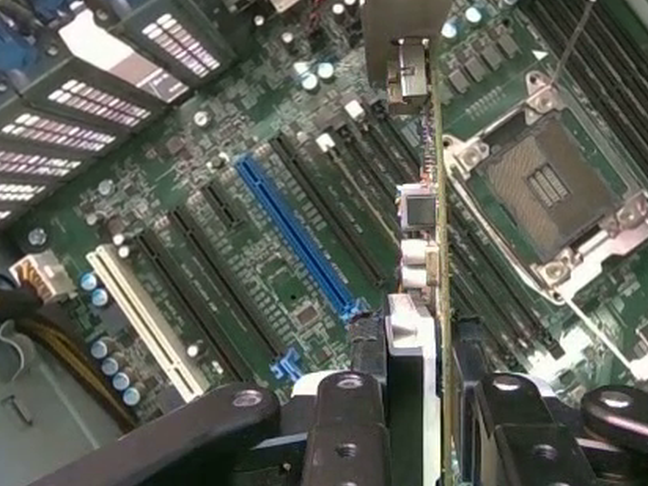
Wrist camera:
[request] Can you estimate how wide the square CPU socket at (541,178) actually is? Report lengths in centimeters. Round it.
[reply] 5
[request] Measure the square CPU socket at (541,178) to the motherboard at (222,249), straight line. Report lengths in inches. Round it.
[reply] 6
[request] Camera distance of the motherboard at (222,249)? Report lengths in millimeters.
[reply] 305
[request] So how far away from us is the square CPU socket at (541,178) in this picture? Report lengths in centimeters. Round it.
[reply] 31
